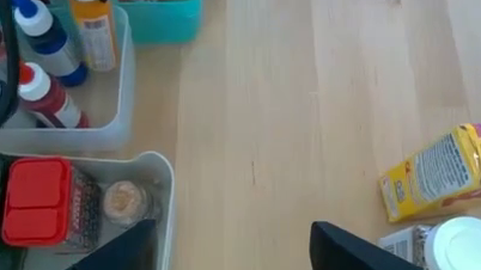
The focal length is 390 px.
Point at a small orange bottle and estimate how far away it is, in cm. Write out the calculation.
Position in the image: (91, 11)
Endpoints: (74, 19), (110, 10)
Size in pixels = sqrt((110 - 74)^2 + (19 - 10)^2) = 37 px
Physical size: about 3.1 cm
Depth = focal length * physical size / size in pixels = 390 * 3.1 / 37 = 32.7 cm
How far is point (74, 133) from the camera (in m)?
0.322
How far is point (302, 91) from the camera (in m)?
0.388
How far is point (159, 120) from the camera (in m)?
0.389
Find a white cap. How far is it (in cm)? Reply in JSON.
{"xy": [469, 253], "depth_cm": 22.9}
